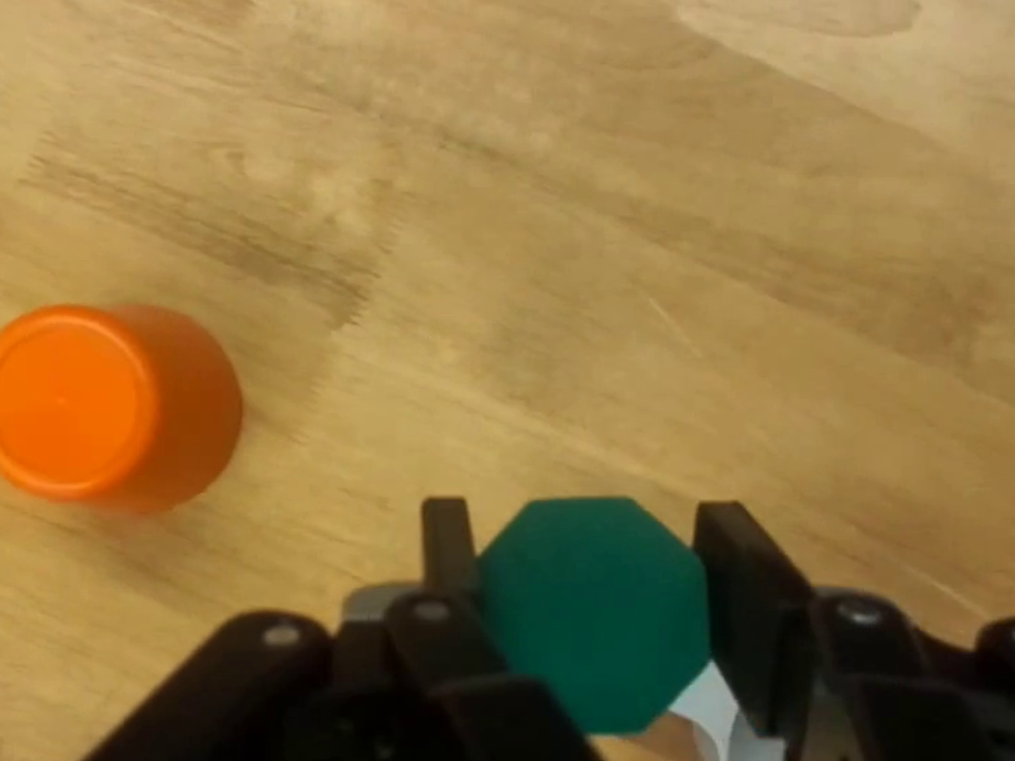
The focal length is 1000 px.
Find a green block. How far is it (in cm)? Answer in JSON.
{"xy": [593, 617], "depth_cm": 15.7}
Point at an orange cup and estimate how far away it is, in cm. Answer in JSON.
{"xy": [67, 405], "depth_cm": 28.7}
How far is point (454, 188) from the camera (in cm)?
36.9
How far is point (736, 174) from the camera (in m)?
0.369
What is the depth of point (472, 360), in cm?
37.1
